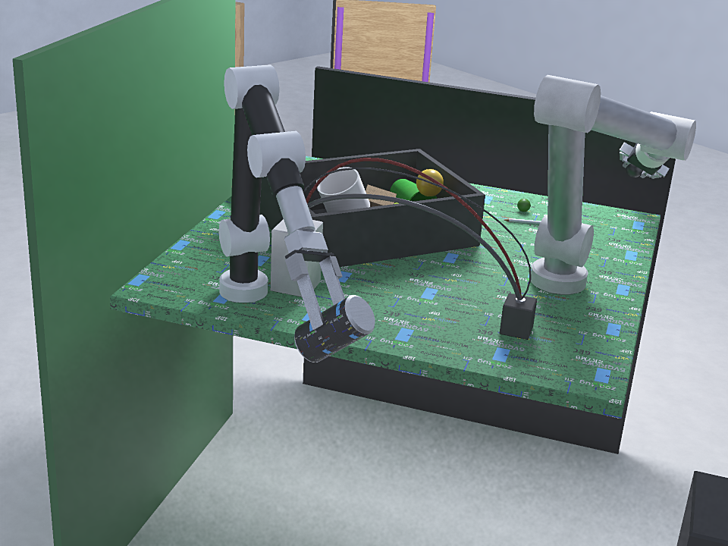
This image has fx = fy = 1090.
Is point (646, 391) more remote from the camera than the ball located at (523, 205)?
Yes
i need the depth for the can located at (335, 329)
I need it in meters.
1.67 m
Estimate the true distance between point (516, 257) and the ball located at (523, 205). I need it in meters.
0.25 m
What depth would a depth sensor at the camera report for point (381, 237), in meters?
2.24 m
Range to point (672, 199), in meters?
5.05 m
